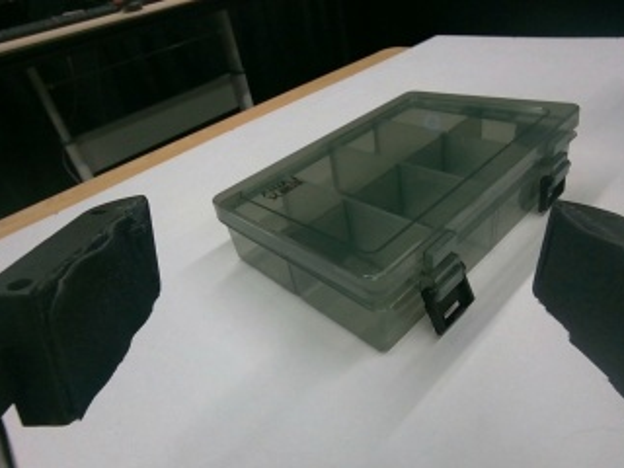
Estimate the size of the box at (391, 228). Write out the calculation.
True size ≈ 19.7 cm
Edge pixels: (284, 286), (573, 132)
Apparent size = √((573 - 284)² + (286 - 132)²) = 327 px
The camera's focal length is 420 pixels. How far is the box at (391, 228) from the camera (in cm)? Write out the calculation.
Distance = focal length · true size / apparent size = 420 · 19.7 / 327 = 25.3 cm
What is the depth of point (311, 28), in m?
1.94
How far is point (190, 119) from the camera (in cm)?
180.8
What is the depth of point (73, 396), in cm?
6.8
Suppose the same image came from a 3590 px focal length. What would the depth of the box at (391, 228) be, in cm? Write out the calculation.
Distance = focal length · true size / apparent size = 3590 · 19.7 / 327 = 216.3 cm
